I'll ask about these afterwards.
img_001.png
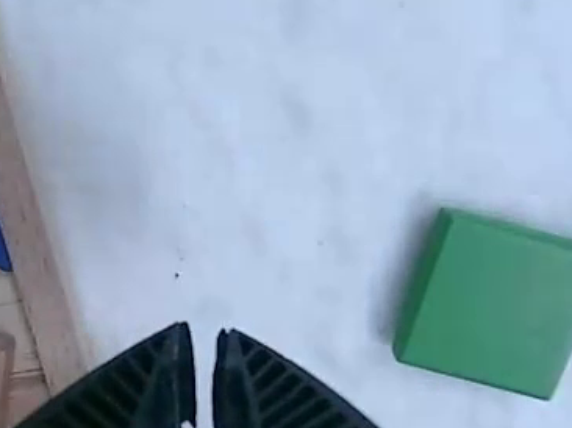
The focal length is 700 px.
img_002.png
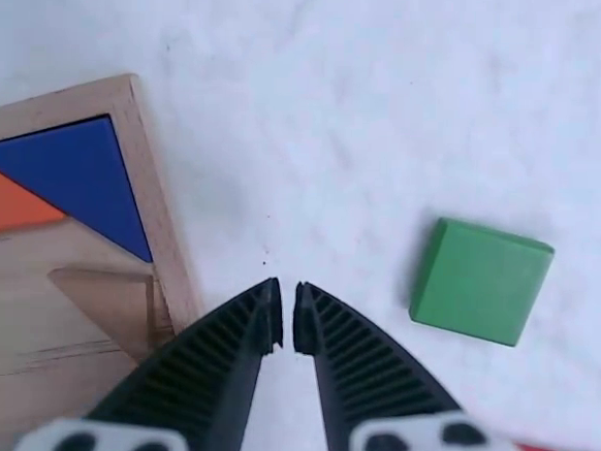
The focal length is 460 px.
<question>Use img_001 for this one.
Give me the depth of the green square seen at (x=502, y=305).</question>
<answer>15.4 cm</answer>
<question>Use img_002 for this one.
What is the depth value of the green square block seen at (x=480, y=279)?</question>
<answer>14.8 cm</answer>
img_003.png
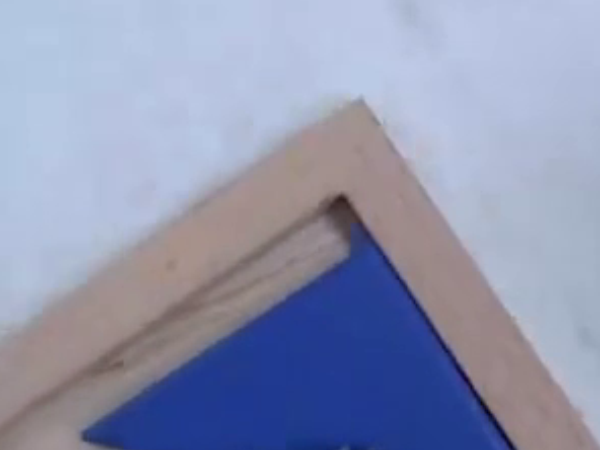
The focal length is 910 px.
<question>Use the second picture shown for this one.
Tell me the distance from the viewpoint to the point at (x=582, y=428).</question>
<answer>16.9 cm</answer>
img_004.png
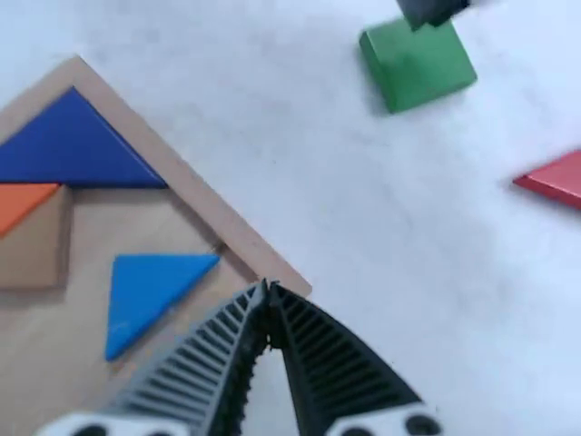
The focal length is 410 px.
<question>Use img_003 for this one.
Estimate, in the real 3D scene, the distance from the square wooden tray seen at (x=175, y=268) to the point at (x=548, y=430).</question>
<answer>5.6 cm</answer>
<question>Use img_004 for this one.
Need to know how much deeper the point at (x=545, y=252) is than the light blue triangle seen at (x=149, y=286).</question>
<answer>2.1 cm</answer>
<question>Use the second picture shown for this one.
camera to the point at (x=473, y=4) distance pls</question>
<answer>13.6 cm</answer>
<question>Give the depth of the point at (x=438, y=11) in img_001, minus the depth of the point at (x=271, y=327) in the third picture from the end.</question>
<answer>3.1 cm</answer>
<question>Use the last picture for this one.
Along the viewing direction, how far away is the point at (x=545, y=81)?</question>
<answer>17.2 cm</answer>
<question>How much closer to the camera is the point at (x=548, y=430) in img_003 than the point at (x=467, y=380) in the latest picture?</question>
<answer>2.5 cm</answer>
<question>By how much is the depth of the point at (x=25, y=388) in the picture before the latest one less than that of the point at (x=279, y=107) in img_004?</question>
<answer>3.2 cm</answer>
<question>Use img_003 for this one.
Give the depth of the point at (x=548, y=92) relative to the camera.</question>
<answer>13.0 cm</answer>
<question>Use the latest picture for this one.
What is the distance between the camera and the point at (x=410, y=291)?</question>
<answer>15.1 cm</answer>
